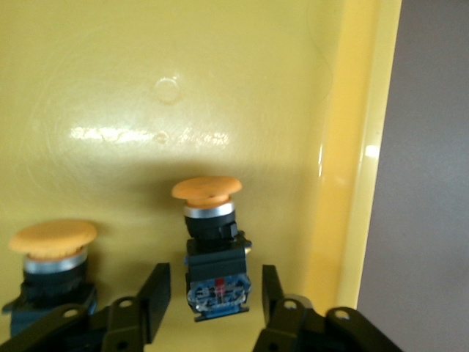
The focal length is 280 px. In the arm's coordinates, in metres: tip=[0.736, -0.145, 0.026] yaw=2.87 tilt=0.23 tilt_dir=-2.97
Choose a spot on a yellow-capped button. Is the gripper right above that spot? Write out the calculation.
Yellow-capped button: pixel (214, 253)
Going straight down, the gripper lands at: (217, 280)
Gap right in the image ≈ -0.002 m
Gap up in the image ≈ 0.018 m
Image right, in the arm's axes = (cos(yaw), sin(yaw)) = (cos(2.87), sin(2.87)) = (-0.963, 0.268)
Image up, in the arm's axes = (-sin(yaw), cos(yaw)) = (-0.268, -0.963)
Move = gap right × image right + gap up × image up = -0.002 × (-0.963, 0.268) + 0.018 × (-0.268, -0.963) = (-0.003, -0.018) m
Goal = tip + move = (0.736, -0.145) + (-0.003, -0.018) = (0.733, -0.163) m
Length of the move = √((-0.003)² + (-0.018)²) = 0.018 m
Lined up (within 0.02 m)? 0.018 < 0.02, so yes
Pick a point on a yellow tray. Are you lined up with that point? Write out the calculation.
Yellow tray: pixel (352, 147)
Going straight down, the gripper lands at: (217, 280)
Gap right in the image ≈ 0.091 m
Gap up in the image ≈ 0.077 m
Image right, in the arm's axes = (cos(yaw), sin(yaw)) = (cos(2.87), sin(2.87)) = (-0.963, 0.268)
Image up, in the arm's axes = (-sin(yaw), cos(yaw)) = (-0.268, -0.963)
Move = gap right × image right + gap up × image up = 0.091 × (-0.963, 0.268) + 0.077 × (-0.268, -0.963) = (-0.108, -0.050) m
Goal = tip + move = (0.736, -0.145) + (-0.108, -0.050) = (0.628, -0.195) m
Length of the move = √((-0.108)² + (-0.050)²) = 0.119 m
Lined up (within 0.02 m)? 0.119 ≥ 0.02, so no
